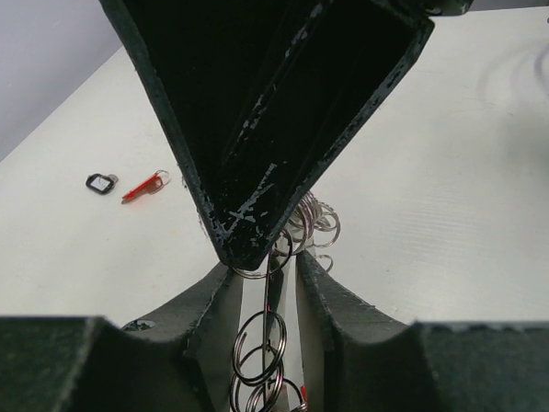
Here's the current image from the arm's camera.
- How far is it from the spot at pixel (443, 283) over to the spot at pixel (112, 74), in mm? Leave out the unit.
= 620
- I'd like the distance from the camera to the spot at pixel (189, 158). (Unit: mm) Leave out the unit.
= 90
- Find the distance between the spot at pixel (310, 5) and the spot at pixel (219, 164). (Unit: mm) Leave out the unit.
= 42
- So which is further, the spot at pixel (219, 164) or the spot at pixel (112, 74)?
= spot at pixel (112, 74)
